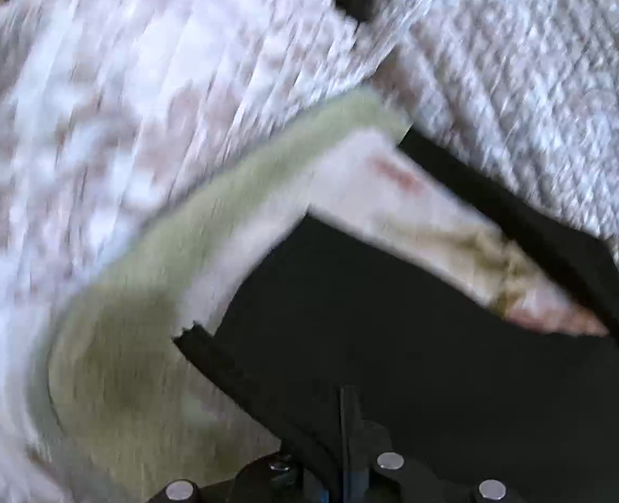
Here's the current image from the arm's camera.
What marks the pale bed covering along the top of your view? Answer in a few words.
Stitched ridges and pinkish blotches
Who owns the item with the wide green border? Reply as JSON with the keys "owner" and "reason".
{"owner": null, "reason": "The photo can't show who owns it, so I can't tell."}
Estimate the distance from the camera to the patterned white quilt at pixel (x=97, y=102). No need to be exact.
Maybe 0.13 m.
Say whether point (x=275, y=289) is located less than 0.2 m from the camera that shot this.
Yes.
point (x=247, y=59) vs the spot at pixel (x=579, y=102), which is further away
The spot at pixel (x=579, y=102).
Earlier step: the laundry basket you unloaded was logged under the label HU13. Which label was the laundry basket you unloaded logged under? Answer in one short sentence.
The laundry basket was logged under the label HU13.
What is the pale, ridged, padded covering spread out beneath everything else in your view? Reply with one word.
Quilt
